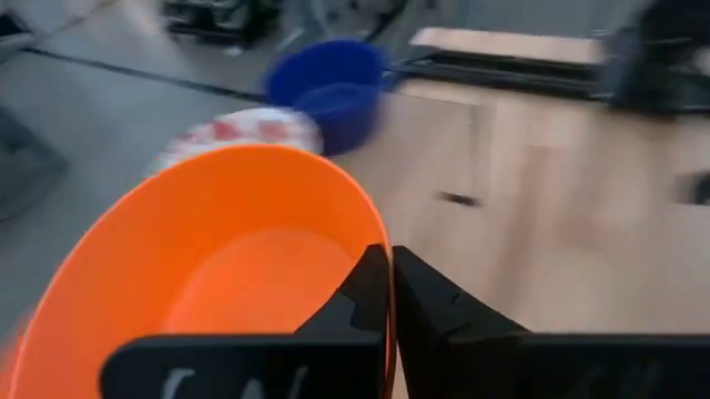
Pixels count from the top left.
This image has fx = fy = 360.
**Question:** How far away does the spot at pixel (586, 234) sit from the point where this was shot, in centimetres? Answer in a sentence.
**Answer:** It's roughly 40.4 centimeters from the lens.

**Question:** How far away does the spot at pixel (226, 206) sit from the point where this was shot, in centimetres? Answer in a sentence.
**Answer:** It's roughly 15.4 centimeters from the lens.

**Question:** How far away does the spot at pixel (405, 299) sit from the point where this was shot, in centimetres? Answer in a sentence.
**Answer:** It's roughly 8.1 centimeters from the lens.

